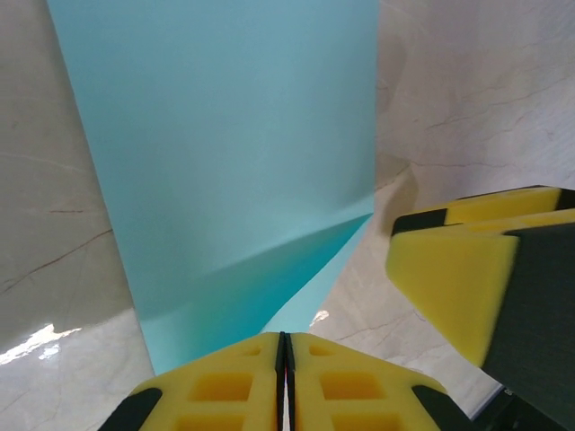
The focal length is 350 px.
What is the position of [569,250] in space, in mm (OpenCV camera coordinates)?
(64, 8, 78)

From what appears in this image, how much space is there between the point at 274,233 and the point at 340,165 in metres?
0.036

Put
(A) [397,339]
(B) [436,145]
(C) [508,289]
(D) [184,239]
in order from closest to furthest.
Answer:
(C) [508,289] < (D) [184,239] < (B) [436,145] < (A) [397,339]

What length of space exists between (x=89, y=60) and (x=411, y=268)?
0.102 metres

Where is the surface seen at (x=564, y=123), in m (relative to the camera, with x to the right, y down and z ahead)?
(0.191, -0.063, 0.237)

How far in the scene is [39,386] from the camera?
93mm

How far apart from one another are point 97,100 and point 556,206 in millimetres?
158

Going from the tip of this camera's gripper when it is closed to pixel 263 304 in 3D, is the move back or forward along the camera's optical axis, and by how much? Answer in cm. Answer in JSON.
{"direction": "forward", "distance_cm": 3.7}

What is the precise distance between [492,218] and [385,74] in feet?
0.230

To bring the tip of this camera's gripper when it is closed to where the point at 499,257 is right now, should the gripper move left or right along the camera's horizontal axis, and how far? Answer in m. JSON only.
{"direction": "right", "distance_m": 0.051}

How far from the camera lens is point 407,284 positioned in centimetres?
10.9

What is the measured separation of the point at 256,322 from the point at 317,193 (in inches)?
2.07

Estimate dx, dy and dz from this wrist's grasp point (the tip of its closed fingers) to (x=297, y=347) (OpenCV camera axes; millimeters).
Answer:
(3, -6, -14)

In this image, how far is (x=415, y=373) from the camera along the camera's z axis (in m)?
0.066

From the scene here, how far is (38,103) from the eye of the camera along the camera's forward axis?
7.5 cm

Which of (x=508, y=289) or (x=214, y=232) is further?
(x=214, y=232)

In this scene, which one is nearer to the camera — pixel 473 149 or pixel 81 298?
pixel 81 298

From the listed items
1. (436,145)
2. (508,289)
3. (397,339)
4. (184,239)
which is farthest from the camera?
(397,339)

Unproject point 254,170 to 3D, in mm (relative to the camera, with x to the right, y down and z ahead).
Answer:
(-9, -15, 111)

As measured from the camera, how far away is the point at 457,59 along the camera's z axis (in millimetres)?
152

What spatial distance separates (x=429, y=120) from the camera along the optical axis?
0.153 metres

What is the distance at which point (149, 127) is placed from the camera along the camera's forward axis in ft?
0.294

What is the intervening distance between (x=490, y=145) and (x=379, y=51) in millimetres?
103

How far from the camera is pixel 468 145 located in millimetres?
177

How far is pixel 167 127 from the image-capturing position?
0.092 meters

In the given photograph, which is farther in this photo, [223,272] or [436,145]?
[436,145]

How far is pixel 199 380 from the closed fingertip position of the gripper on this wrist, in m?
0.031
